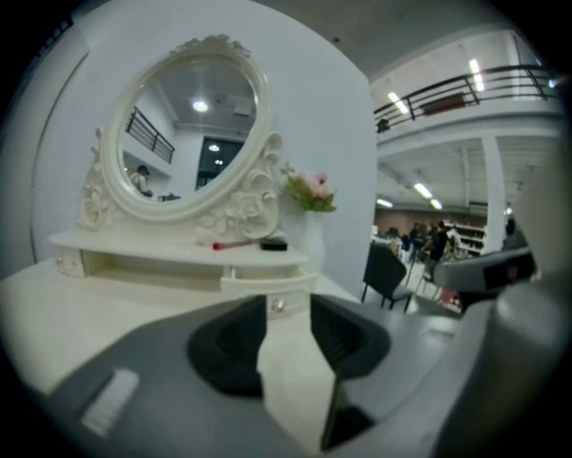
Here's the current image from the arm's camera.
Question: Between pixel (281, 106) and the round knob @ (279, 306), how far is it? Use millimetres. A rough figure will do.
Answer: 603

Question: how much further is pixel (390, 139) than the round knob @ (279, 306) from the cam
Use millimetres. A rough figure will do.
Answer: 1814

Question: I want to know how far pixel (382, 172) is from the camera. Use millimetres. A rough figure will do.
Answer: 2941

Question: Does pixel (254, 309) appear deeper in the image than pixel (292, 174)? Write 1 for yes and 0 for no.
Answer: 0

